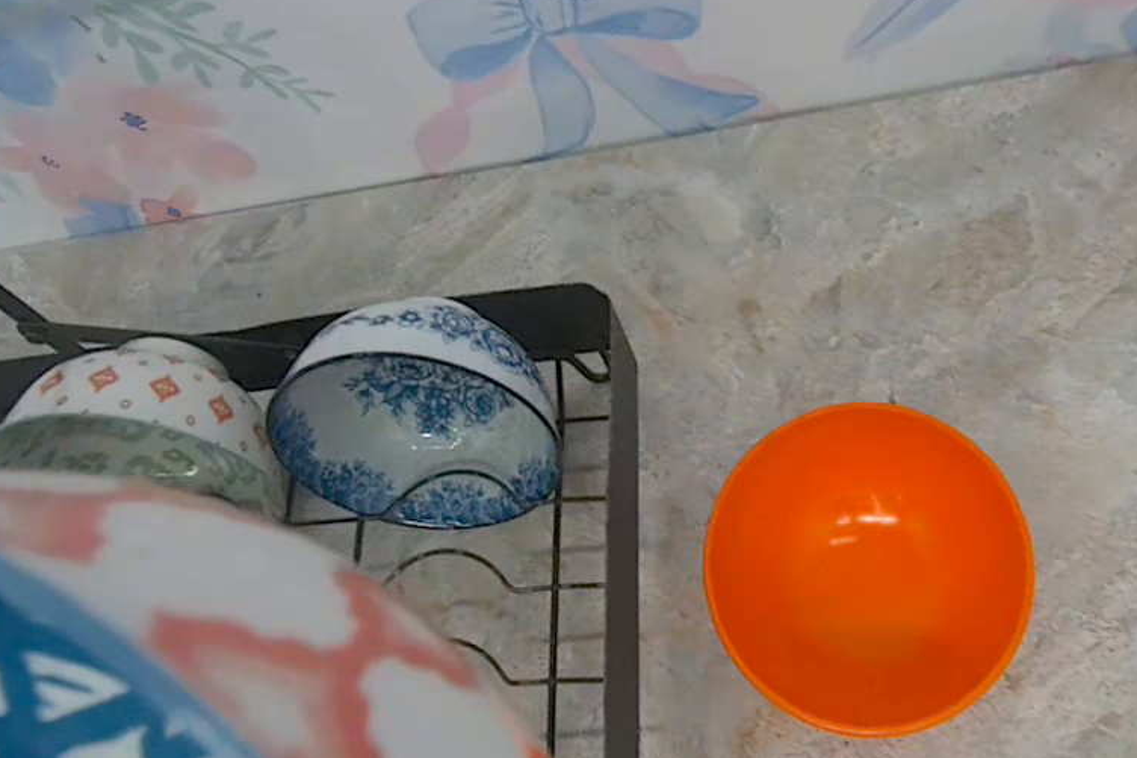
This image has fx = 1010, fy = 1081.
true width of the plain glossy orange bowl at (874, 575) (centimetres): 11.4
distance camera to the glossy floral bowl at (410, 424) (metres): 0.459
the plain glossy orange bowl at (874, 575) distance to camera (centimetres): 38.2
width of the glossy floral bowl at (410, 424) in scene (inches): 4.5
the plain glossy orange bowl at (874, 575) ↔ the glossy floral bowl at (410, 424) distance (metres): 0.212
